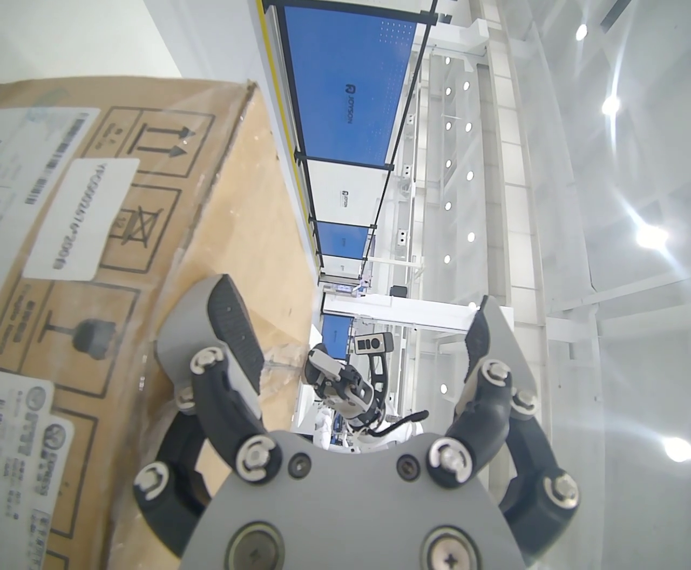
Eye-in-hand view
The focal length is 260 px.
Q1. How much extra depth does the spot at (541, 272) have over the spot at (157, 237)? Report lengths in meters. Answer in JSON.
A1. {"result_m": 4.63}

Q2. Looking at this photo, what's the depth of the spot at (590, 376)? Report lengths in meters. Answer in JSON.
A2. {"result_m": 3.76}

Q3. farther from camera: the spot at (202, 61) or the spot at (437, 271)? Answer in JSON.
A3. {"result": "spot at (437, 271)"}

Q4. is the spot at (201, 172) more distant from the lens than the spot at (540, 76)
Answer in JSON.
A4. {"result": false}

